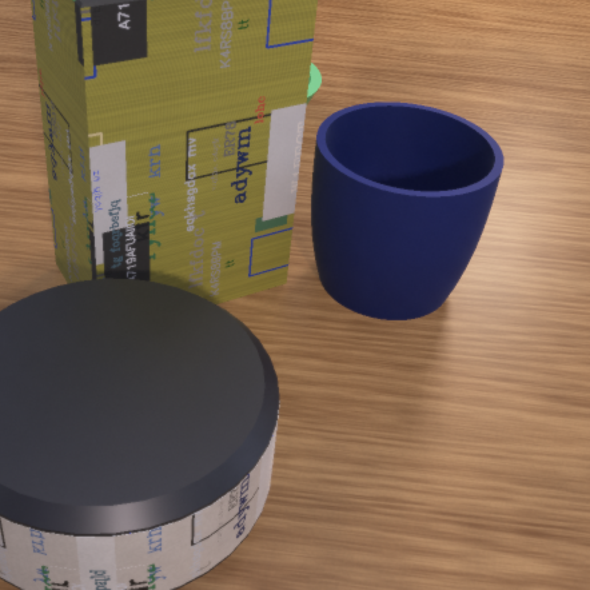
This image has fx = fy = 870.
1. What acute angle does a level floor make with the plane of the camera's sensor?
51 deg
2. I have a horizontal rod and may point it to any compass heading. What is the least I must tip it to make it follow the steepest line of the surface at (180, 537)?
90 deg
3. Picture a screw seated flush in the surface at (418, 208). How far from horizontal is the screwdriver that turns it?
0 deg
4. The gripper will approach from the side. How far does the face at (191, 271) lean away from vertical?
0 deg
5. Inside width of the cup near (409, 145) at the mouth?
5.4cm
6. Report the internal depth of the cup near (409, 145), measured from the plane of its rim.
5.1cm
